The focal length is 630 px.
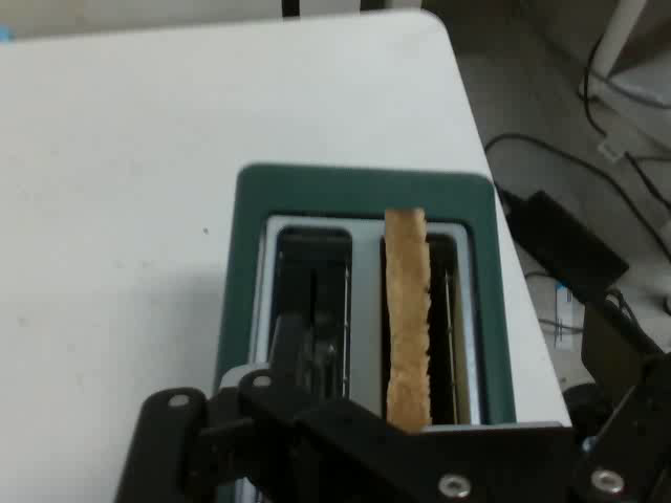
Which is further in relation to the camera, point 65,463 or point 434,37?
point 434,37

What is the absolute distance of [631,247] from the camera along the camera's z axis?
119.6 cm

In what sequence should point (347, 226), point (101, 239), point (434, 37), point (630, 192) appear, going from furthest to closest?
point (630, 192), point (434, 37), point (101, 239), point (347, 226)

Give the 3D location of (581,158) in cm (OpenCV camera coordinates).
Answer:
(49.9, -18.8, 130.0)

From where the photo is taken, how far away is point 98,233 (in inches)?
19.02

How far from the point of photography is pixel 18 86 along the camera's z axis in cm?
54.6

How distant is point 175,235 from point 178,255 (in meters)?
0.02

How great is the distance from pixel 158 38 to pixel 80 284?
24.6 centimetres

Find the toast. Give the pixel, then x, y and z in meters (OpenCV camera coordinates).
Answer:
[405, 313], at (0.024, 0.022, 0.219)

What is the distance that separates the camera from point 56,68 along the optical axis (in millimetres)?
557

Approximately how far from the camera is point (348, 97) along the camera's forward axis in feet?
1.80

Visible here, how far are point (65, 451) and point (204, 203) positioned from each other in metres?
0.20

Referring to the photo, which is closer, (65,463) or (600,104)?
(65,463)

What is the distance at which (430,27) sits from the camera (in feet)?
1.94

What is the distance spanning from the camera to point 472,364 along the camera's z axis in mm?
271

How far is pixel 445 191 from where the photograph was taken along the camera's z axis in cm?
30.8

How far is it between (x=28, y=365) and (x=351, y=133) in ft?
0.98

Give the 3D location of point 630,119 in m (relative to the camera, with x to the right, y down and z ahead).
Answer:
(0.614, -0.273, 1.336)
